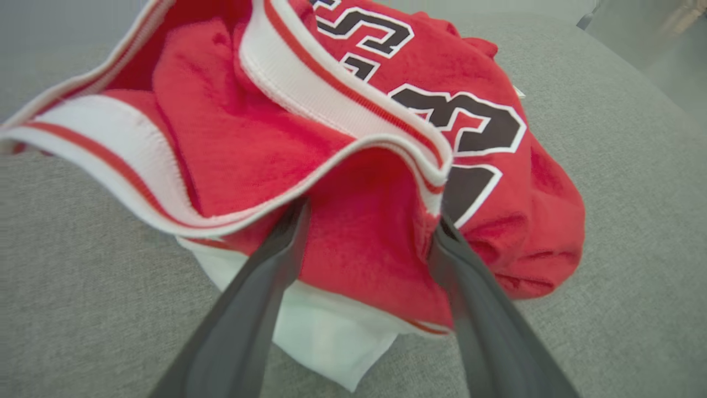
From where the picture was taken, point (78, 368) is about 106 mm away.
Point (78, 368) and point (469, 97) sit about 223 mm from each other.
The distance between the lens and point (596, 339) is 146 mm.
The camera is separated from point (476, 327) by 61 mm.
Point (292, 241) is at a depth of 80 mm.
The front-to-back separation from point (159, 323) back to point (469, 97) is 27 mm.
